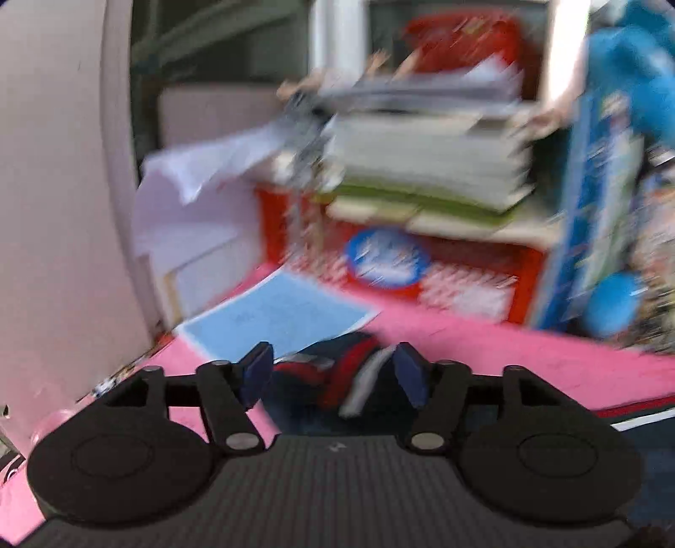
Comparing how far the surface at (591,192) and the surface at (255,9) are from the camera, the farther is the surface at (255,9).
From where the picture was taken, the surface at (485,431) is about six centimetres away.
In the real scene, the surface at (485,431) and the surface at (101,212) are separated by thirty-three centimetres, point to point.
